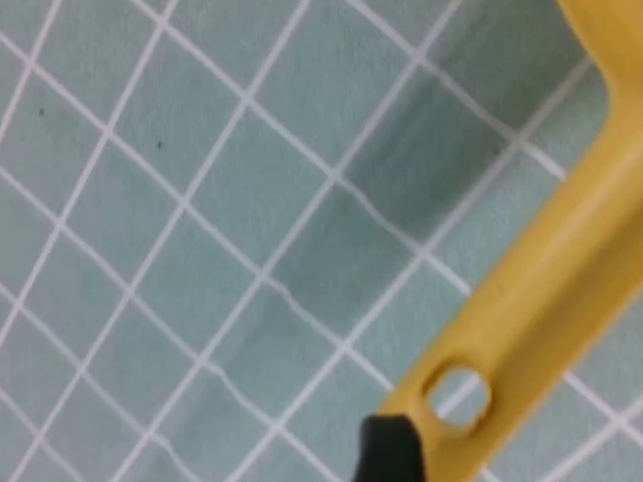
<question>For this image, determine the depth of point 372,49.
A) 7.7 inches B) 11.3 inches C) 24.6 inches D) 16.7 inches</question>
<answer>B</answer>
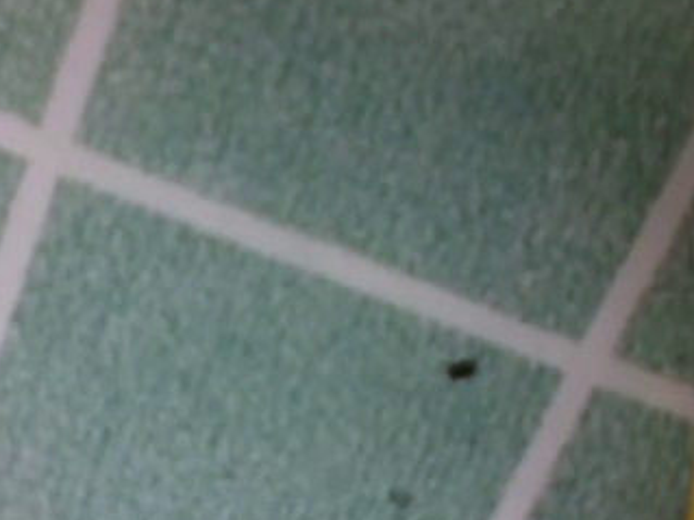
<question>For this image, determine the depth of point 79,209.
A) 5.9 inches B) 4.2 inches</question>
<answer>B</answer>
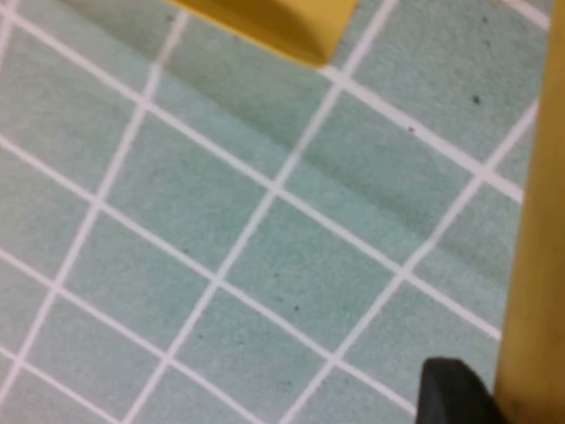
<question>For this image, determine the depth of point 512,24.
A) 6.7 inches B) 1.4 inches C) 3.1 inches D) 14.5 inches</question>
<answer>A</answer>
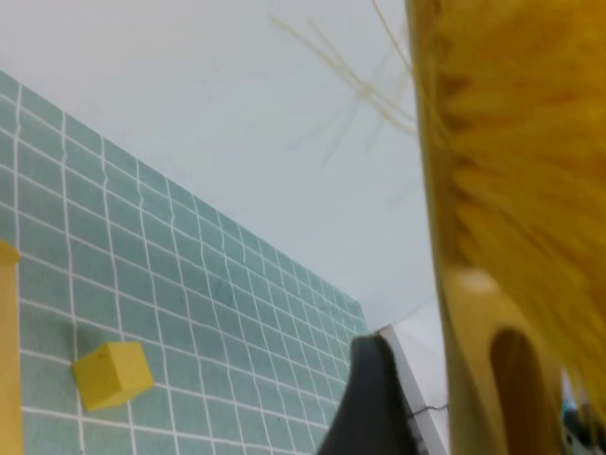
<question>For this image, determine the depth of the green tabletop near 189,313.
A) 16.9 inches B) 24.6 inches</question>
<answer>B</answer>
